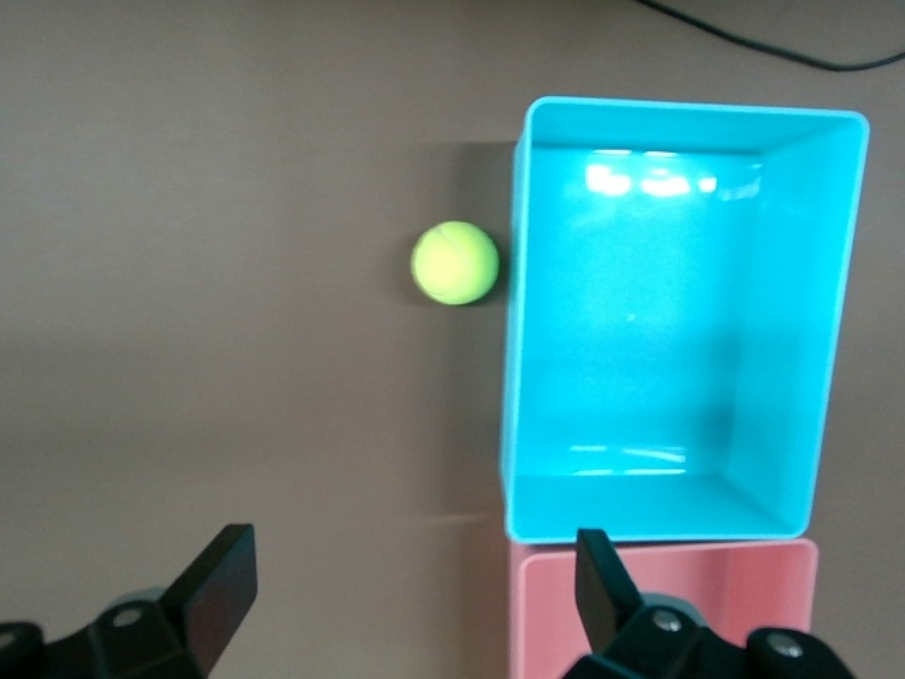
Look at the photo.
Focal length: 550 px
**Question:** How is the tennis ball positioned relative to the gripper's fingertips? Answer with x, y, z in mm, where the camera axes are x right, y down, z forward.
**Answer:** 10, -126, 259

